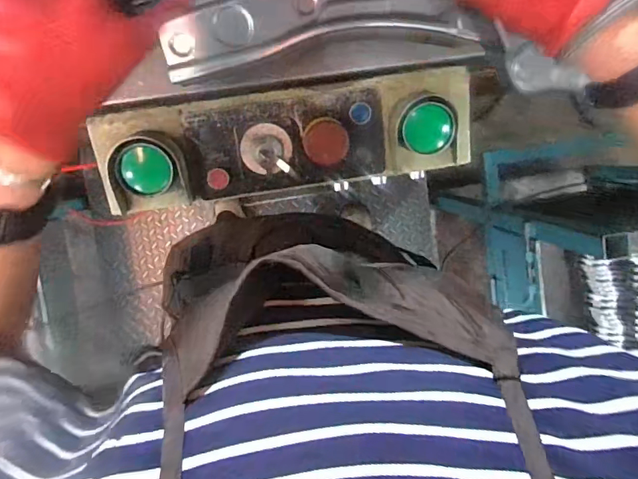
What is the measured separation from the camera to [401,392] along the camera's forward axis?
0.258m

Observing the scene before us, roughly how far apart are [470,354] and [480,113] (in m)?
1.495

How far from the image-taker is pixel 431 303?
295 mm

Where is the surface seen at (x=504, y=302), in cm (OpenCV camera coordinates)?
(41.8, 14.0, 107.2)

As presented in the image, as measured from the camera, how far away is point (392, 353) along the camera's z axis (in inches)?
10.71

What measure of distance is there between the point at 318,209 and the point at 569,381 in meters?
1.156

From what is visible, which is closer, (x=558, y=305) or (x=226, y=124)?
(x=226, y=124)

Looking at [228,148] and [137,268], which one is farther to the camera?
[137,268]

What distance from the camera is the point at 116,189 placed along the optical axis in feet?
1.986

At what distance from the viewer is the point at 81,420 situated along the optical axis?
0.955 ft

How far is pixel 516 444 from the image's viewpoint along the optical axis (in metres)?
0.219

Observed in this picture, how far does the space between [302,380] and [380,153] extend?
427 mm

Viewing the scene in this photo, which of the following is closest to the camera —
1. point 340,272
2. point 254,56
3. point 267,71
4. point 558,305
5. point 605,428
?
point 605,428

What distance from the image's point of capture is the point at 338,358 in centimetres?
27.5

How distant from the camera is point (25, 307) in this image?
359 mm

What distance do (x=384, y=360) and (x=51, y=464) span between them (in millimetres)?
180

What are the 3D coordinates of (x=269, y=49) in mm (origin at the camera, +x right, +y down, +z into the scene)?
(-54, -211, 504)

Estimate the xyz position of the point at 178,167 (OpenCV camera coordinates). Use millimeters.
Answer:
(-185, -96, 614)

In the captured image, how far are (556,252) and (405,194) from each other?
0.454 m

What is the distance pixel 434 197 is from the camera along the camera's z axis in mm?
1659

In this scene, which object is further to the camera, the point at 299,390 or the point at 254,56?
the point at 254,56

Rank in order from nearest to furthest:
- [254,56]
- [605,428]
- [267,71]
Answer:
[605,428]
[254,56]
[267,71]

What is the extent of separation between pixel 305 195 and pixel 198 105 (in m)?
0.798
